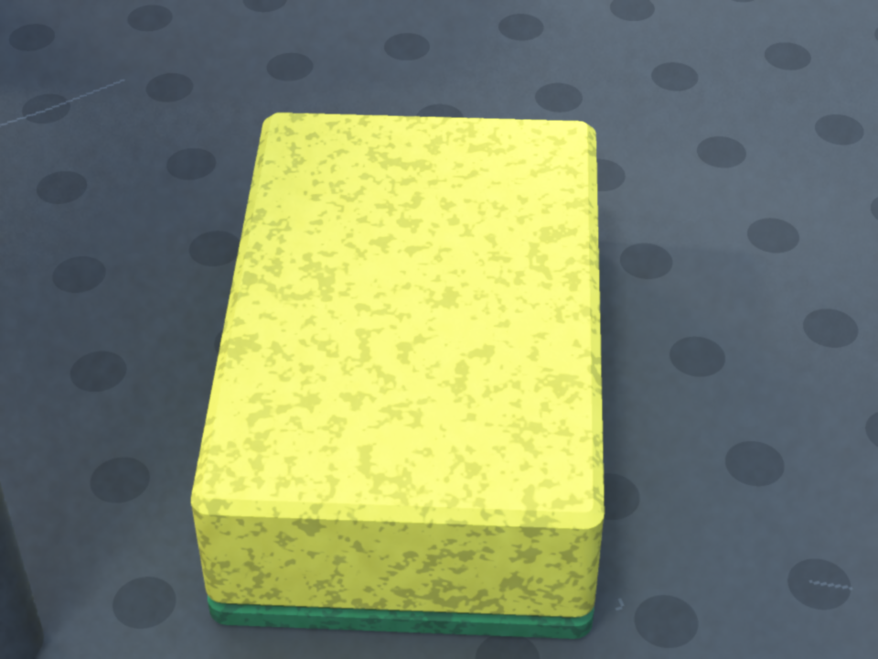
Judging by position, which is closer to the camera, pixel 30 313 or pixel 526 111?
pixel 30 313

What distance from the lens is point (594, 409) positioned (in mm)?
314

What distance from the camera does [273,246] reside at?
1.129ft

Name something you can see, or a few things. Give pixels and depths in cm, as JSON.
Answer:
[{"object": "sponge", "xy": [410, 383], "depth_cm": 31.8}]

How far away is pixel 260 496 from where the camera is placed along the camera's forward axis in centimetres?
30.0

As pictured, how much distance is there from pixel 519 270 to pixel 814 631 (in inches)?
3.47

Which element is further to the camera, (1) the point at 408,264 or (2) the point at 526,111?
(2) the point at 526,111

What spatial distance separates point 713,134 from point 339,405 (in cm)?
15.3

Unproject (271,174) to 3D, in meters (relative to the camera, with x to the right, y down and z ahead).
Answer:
(-0.035, -0.032, 0.360)

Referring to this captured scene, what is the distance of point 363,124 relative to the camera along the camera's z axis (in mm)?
371

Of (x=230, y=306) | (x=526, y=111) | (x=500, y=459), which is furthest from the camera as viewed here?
(x=526, y=111)

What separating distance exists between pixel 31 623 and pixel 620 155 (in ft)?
0.607

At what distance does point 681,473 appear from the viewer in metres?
0.349

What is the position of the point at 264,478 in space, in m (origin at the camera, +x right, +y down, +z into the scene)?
(-0.030, 0.026, 0.302)

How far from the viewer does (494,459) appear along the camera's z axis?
1.001 ft

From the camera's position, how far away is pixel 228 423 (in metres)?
0.311

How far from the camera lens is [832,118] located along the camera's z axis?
0.429 m

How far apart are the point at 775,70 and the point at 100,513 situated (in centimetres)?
21.0
